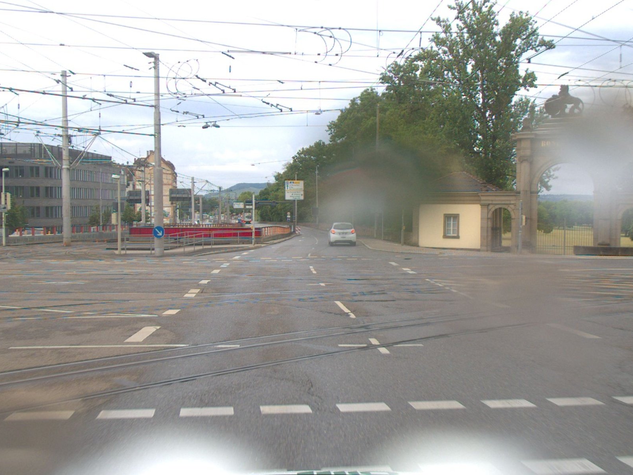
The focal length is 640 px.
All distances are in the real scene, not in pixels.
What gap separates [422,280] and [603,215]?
28.0 meters

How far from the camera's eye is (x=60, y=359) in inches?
294

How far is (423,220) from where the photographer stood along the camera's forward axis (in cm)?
4984

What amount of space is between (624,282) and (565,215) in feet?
89.3

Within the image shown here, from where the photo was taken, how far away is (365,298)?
48.4 feet

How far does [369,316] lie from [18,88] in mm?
22453

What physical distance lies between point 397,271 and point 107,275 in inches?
374

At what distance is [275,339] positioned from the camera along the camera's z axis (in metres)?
9.05

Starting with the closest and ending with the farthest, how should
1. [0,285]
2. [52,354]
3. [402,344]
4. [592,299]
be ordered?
[52,354] → [402,344] → [592,299] → [0,285]

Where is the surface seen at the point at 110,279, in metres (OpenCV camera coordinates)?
(-5.97, 1.15, 18.51)

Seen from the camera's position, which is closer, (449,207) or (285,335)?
(285,335)

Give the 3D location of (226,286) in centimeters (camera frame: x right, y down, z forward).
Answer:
(-240, 124, 1697)

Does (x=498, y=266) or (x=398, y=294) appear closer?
(x=398, y=294)

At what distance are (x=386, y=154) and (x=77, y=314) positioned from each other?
45.7m

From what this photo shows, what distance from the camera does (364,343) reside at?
900 centimetres

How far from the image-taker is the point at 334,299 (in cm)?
1460

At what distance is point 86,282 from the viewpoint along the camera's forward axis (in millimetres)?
17690

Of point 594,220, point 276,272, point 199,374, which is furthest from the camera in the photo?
point 594,220

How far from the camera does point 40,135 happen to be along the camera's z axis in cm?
4534

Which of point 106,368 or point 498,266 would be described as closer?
point 106,368

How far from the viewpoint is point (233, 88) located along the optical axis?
19600 mm

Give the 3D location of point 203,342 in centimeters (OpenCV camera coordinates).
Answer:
(-156, 139, 886)

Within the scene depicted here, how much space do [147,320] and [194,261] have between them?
16071 millimetres
